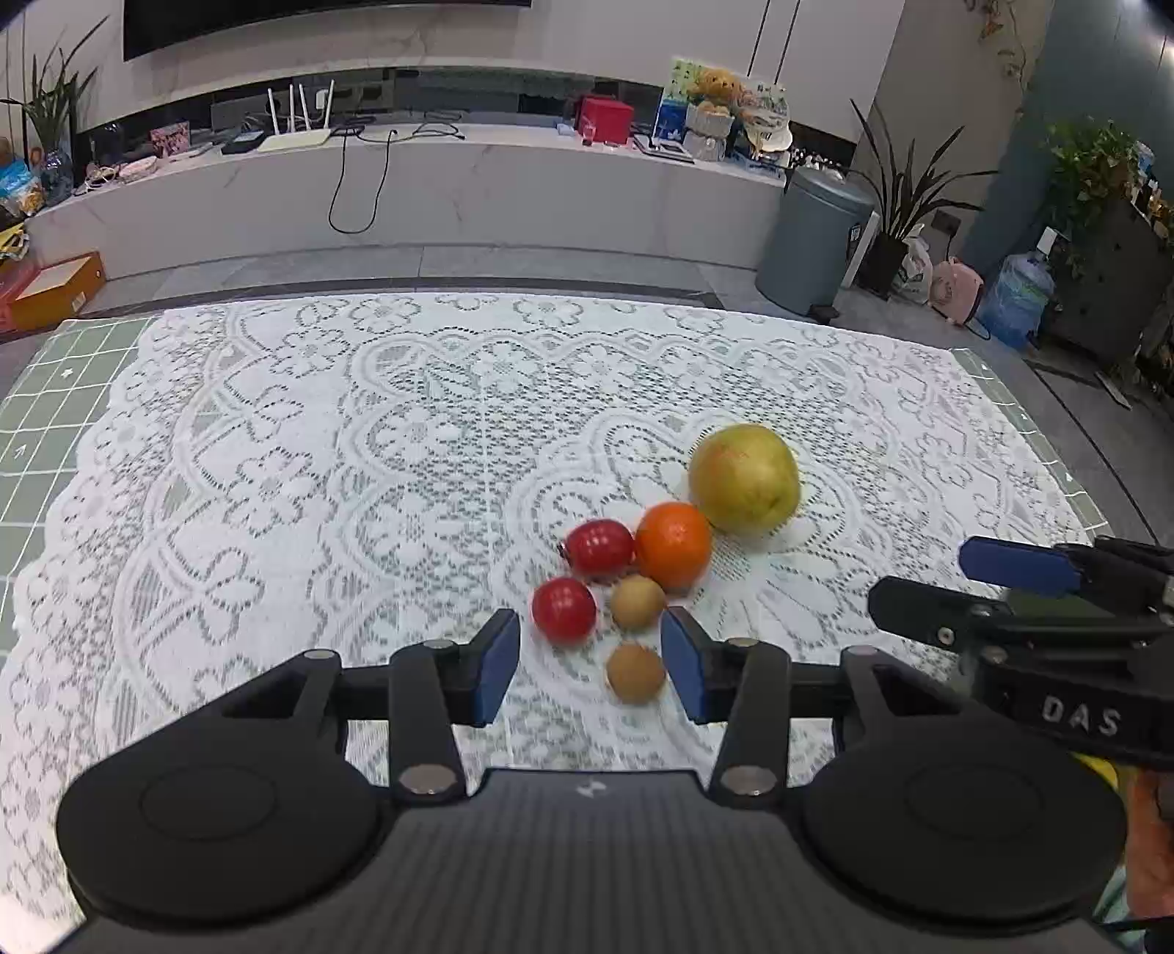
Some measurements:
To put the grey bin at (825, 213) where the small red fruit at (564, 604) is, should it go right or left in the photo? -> Left
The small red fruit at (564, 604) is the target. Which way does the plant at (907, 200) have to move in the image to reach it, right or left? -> Left
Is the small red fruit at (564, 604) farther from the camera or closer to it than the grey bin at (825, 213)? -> Closer
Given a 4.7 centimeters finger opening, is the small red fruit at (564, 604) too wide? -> No
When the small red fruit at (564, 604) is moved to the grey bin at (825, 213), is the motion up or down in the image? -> Up
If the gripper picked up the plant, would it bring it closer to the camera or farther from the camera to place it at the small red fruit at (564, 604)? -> Closer
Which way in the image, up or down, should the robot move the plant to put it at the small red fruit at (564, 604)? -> Down
